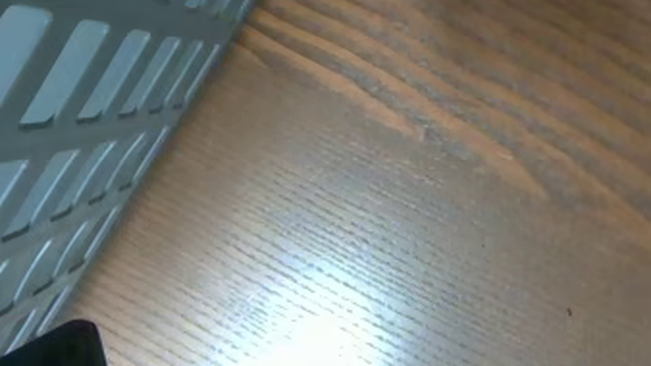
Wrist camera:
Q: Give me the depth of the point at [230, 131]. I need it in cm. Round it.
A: 29 cm
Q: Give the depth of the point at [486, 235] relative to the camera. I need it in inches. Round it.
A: 11 in
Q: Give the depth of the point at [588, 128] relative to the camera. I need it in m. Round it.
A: 0.25 m
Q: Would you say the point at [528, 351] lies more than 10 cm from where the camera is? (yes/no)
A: yes
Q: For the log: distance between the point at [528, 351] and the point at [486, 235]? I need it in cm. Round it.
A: 5 cm
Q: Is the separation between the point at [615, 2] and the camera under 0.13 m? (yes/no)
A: no
